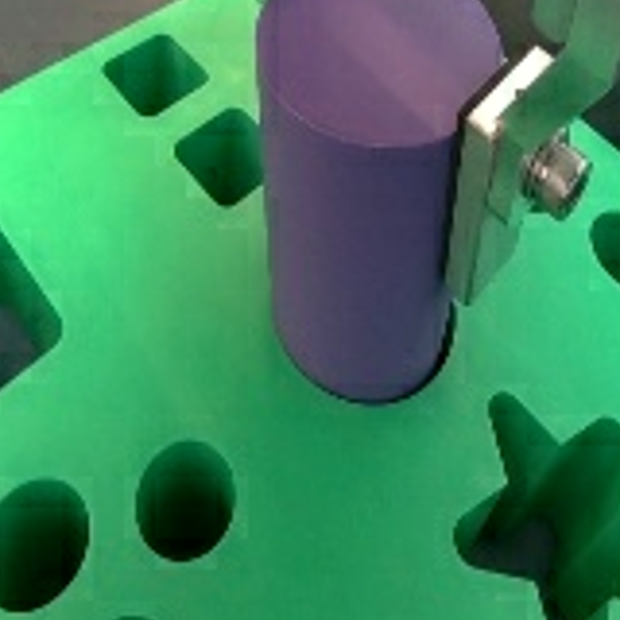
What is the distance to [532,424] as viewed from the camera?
6.24 inches

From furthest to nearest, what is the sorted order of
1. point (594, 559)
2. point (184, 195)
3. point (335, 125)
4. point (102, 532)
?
point (184, 195)
point (594, 559)
point (102, 532)
point (335, 125)

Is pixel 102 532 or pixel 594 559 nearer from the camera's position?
pixel 102 532

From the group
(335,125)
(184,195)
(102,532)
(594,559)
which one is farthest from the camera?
(184,195)

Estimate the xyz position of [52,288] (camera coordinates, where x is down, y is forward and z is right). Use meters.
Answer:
(-0.004, 0.164, -0.067)

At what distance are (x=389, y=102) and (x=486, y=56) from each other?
0.022 metres

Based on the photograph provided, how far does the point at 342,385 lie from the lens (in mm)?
151

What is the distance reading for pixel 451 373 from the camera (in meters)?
0.161

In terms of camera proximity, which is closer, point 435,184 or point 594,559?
point 435,184

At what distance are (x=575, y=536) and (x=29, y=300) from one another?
0.170 metres

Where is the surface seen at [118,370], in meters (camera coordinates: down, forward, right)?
(0.011, 0.155, -0.047)

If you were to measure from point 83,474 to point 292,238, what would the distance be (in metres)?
0.063

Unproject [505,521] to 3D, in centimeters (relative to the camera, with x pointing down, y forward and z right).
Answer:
(4.9, 18.4, 6.1)

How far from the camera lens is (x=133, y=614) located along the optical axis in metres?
0.129

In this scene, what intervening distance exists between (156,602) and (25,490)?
1.45 inches

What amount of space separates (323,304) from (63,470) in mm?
65

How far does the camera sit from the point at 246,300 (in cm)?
16.7

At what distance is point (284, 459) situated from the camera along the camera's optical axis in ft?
0.481

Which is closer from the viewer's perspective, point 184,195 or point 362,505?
point 362,505

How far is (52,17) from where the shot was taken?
0.296 m

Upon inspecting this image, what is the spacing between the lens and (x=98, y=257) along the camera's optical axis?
170 millimetres

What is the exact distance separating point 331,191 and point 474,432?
0.070m

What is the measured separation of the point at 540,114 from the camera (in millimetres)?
101
